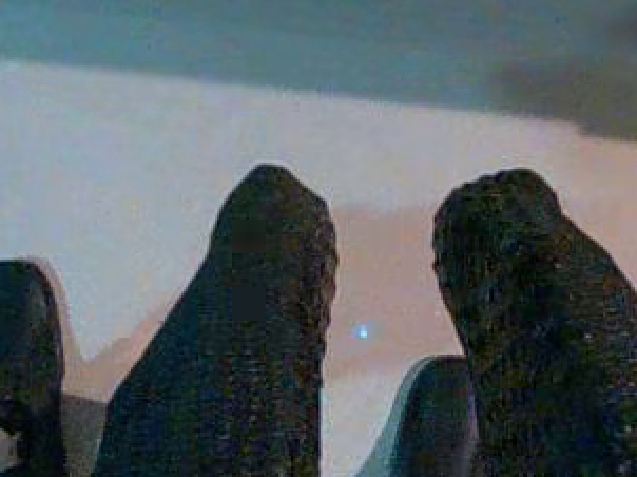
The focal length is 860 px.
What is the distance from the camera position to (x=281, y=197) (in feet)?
0.297

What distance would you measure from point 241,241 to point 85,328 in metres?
0.616

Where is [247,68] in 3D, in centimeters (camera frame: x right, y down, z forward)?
(-5.6, -13.1, 64.1)

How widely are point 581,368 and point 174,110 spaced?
60.9cm

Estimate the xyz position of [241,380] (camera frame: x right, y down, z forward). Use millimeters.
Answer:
(-6, 11, 66)

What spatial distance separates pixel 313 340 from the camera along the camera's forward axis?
0.075m

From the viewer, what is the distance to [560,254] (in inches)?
3.10

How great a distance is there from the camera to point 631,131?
1.979 ft

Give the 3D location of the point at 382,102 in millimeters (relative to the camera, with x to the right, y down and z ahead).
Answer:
(46, -103, 627)

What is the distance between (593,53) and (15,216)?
46.2 centimetres

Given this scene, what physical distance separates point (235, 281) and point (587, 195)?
0.572 m

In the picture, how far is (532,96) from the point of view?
613 millimetres

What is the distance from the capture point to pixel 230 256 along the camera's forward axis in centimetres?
8.0

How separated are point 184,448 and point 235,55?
60.3cm

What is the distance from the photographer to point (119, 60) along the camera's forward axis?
657 millimetres

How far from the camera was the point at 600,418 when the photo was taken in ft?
0.213

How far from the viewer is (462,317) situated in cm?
9.8

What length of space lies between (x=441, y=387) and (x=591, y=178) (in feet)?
0.605
